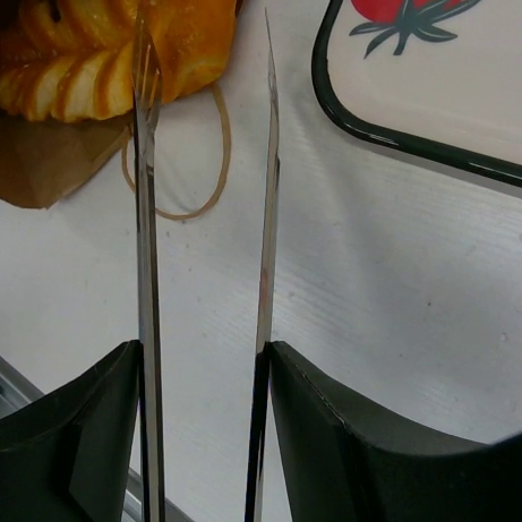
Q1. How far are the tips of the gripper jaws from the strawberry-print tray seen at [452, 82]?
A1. Looks like 17 cm.

